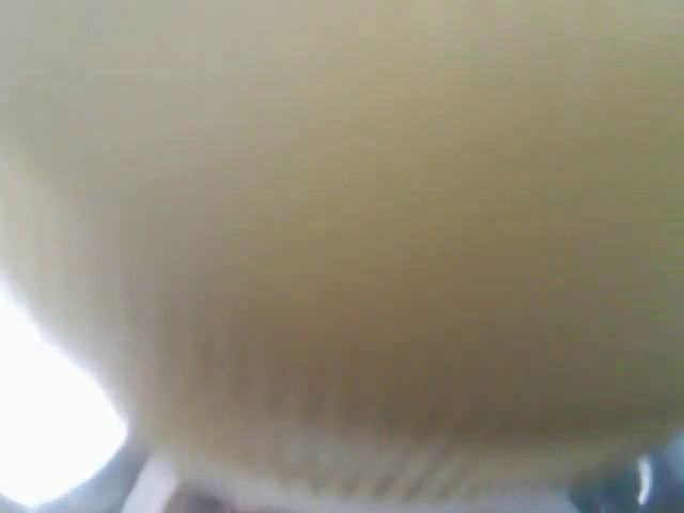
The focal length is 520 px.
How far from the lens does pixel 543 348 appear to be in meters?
0.11
